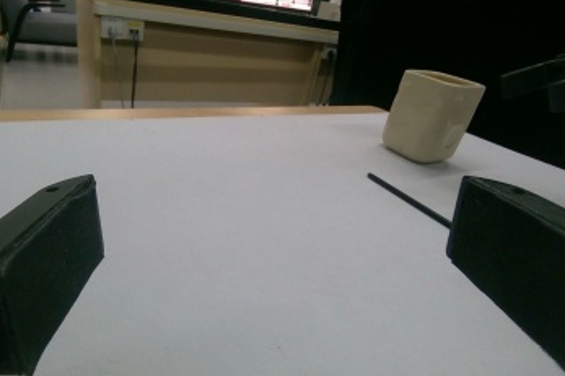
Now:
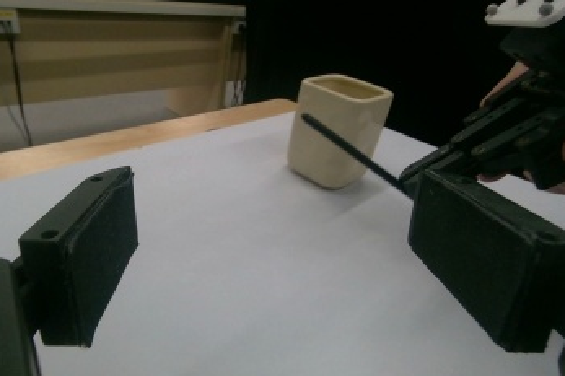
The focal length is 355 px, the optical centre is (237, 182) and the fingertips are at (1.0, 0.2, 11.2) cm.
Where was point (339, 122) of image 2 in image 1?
[434, 105]
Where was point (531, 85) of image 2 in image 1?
out of view
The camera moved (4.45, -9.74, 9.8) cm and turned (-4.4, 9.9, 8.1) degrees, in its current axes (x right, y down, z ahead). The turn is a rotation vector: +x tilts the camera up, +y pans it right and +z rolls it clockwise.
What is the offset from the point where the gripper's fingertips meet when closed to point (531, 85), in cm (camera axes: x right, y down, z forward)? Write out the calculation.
In image 1: out of view, so can't triangulate
Depth ≈ 21.9 cm
Right of the camera ≈ 18.4 cm
Down from the camera ≈ -6.1 cm
From the fingertips = (right, down, depth) - fingertips = (18.4, -6.1, 21.9) - (1.0, 0.2, 11.2) = (17.4, -6.3, 10.7) cm
If I closed now, would that point be between the fingertips? no
